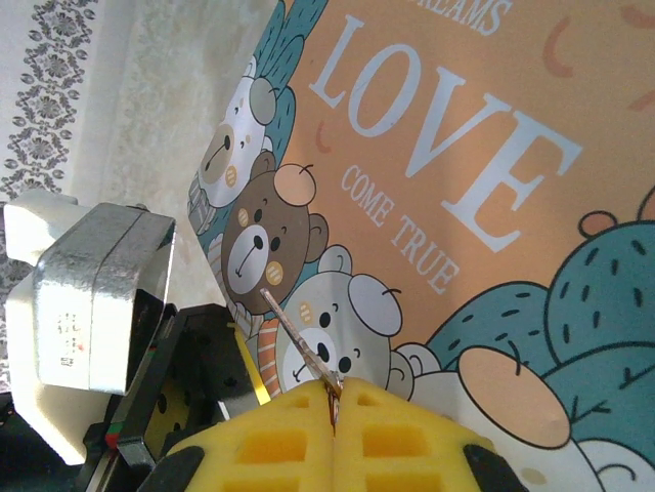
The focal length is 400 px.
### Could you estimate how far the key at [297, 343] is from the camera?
11.0 cm or so.

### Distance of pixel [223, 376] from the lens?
17.0 cm, roughly.

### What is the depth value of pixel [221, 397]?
I'd say 17.4 cm.

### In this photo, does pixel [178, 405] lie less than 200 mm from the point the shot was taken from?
yes

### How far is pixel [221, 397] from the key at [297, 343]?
I get 8.3 cm.

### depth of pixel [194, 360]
16.8 cm.

